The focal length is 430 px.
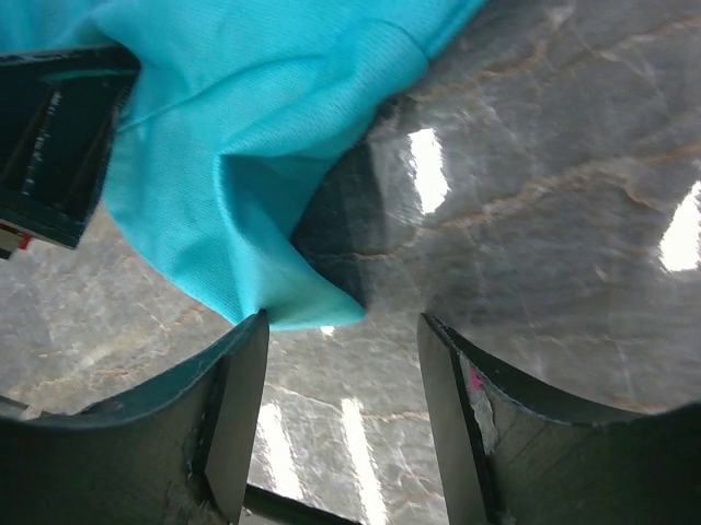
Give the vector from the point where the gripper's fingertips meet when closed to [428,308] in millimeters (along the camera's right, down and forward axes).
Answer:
(30, -5, 1)

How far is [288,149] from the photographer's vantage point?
0.361 ft

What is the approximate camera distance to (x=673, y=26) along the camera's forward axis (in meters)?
0.094

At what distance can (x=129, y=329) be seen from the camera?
26.5 centimetres

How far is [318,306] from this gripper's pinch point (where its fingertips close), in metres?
0.011

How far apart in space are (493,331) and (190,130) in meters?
0.135

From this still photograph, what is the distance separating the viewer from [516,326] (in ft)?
0.445

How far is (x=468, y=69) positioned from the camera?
11.9 centimetres

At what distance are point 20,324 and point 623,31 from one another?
1.458ft

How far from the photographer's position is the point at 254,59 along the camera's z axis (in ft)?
0.475

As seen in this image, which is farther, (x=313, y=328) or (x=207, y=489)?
(x=313, y=328)

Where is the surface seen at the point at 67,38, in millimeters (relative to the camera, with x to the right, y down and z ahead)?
(-123, -98, 185)

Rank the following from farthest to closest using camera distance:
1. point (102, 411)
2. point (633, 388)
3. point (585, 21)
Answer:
point (633, 388)
point (585, 21)
point (102, 411)

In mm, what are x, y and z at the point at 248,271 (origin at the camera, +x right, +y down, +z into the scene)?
(-31, 3, 134)

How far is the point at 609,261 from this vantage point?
116mm

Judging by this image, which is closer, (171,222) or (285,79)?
(285,79)

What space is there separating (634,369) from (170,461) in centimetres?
12.3

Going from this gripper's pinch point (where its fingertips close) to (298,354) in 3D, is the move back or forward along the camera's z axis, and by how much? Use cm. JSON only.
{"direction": "forward", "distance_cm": 4.3}

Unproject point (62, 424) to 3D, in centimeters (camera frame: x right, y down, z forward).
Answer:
(-2.9, 1.6, 4.3)

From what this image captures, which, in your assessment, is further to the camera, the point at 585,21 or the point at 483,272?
the point at 483,272

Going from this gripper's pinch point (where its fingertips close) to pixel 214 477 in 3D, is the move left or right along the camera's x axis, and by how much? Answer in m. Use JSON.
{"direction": "left", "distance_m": 0.026}

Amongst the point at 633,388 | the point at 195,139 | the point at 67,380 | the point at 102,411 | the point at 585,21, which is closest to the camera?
the point at 102,411

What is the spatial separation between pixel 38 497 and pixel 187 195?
14.4cm

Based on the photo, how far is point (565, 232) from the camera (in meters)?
0.119

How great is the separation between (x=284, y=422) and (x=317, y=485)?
37mm

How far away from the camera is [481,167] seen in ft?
0.412

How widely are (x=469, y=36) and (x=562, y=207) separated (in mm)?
53
